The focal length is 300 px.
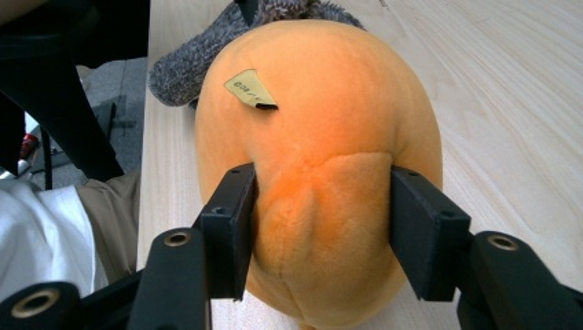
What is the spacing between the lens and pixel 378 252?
0.086m

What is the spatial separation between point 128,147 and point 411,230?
4.290 ft

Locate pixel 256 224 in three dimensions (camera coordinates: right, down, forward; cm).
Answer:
(-1.0, 1.7, 8.3)

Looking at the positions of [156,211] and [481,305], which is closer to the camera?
[481,305]

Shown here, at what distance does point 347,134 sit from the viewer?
80 millimetres

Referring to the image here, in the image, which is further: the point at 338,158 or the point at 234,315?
the point at 234,315

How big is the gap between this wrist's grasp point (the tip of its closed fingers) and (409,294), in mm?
93

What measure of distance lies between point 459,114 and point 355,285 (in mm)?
189

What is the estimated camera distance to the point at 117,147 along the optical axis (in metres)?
1.199

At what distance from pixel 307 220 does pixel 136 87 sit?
1575mm

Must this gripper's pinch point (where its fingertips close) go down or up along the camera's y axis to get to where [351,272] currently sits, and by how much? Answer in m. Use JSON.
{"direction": "down", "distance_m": 0.023}

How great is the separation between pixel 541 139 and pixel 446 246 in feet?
0.626

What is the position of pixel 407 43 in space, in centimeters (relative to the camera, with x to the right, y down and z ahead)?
(10.9, -11.4, 28.0)

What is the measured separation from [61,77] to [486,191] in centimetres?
44.2

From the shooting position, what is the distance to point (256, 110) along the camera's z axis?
0.089 m

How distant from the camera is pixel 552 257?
0.158 meters

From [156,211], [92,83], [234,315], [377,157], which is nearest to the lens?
[377,157]

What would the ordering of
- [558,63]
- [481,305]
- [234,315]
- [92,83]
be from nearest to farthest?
[481,305], [234,315], [558,63], [92,83]

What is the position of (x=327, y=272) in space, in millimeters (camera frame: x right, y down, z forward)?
(10, 29, 81)

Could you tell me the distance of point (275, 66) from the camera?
9.8 cm

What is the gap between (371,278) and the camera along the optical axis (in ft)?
0.283

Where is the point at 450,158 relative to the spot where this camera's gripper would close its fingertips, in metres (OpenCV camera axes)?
(0.098, -0.011, 0.088)

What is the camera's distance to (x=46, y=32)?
285 millimetres

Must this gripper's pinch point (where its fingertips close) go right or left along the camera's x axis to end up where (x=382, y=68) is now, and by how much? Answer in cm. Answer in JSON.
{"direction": "right", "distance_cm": 2.0}

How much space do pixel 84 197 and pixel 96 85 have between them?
4.772 ft

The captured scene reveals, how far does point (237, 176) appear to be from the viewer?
86mm

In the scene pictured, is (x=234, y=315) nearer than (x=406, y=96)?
No
